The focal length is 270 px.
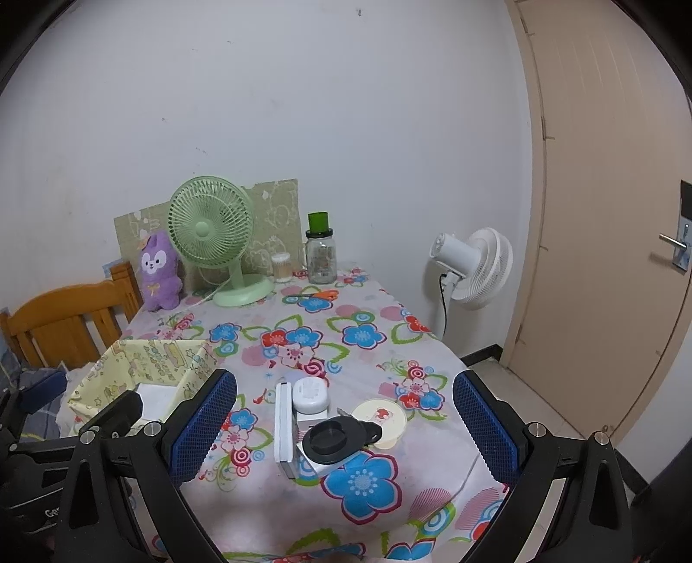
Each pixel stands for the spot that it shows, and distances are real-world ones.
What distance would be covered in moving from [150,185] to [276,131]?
40.1cm

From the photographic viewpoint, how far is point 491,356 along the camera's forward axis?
1.377 m

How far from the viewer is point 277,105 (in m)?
0.596

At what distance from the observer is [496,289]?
2.319 ft

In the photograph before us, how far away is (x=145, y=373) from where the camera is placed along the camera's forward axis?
1.115ft

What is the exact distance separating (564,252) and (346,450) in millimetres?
1173

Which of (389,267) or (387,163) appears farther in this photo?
(389,267)

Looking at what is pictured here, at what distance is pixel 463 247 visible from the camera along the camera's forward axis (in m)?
0.775

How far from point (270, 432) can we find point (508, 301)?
1.329 meters

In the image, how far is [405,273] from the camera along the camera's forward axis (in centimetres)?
95.4

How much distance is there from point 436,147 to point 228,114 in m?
0.679

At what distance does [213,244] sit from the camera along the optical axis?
51.8cm

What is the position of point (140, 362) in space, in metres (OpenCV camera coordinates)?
(-0.332, 0.108, 0.332)

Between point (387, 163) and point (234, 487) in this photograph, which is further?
point (387, 163)

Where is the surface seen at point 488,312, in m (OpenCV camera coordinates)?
(0.726, 0.076, 1.197)

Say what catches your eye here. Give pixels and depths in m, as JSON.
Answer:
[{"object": "long white case", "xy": [283, 422], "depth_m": 0.272}, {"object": "white floor fan", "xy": [472, 264], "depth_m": 0.780}, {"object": "black round disc", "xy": [331, 440], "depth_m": 0.250}, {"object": "yellow fabric storage box", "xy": [130, 368], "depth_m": 0.331}, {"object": "white oval case", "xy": [309, 394], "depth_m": 0.306}, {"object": "cream round lid", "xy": [383, 418], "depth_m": 0.308}]

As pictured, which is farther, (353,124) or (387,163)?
(387,163)

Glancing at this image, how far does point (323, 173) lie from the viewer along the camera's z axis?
2.377ft
